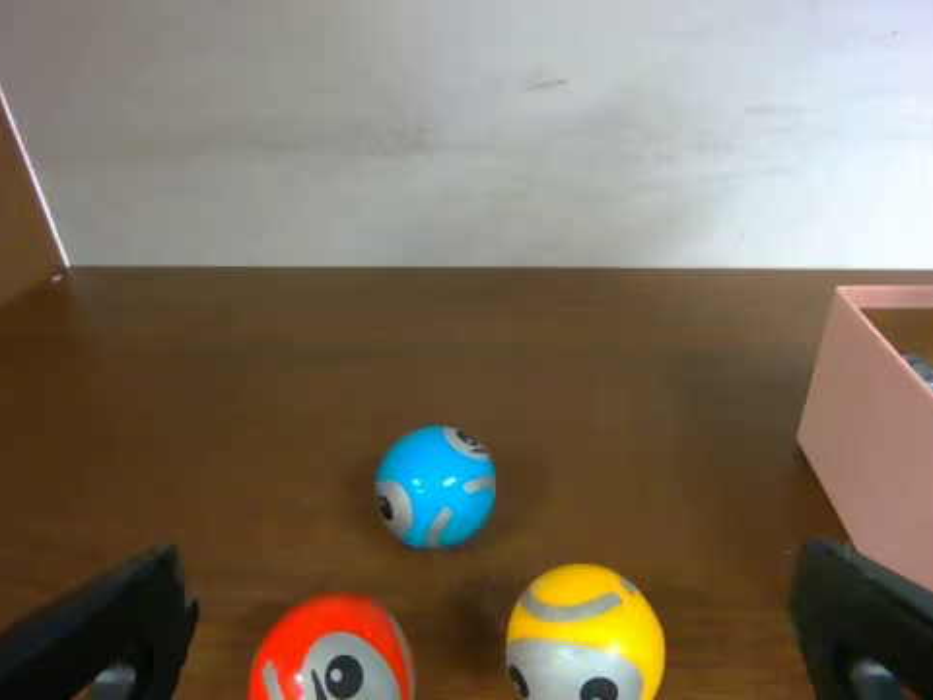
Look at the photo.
What left-right and up-down translation of the end effector aligns it with the yellow ball at pixel (x=584, y=644), leaving depth alone?
1) left: 3.0 cm, down: 11.1 cm
2) right: 3.0 cm, up: 11.1 cm
3) right: 3.0 cm, down: 11.1 cm
4) left: 3.0 cm, up: 11.1 cm

3)

In camera terms, does the TCP go up or down to point at the red ball at pixel (x=333, y=654)?
1) down
2) up

1)

For alignment with the blue ball at pixel (x=438, y=473), is a left correction of the hand required?
1) No
2) Yes

2)

How much do the fingers need to go left or right to get in line with the red ball at pixel (x=333, y=654)?
1) right: 5.4 cm
2) left: 5.4 cm

2)

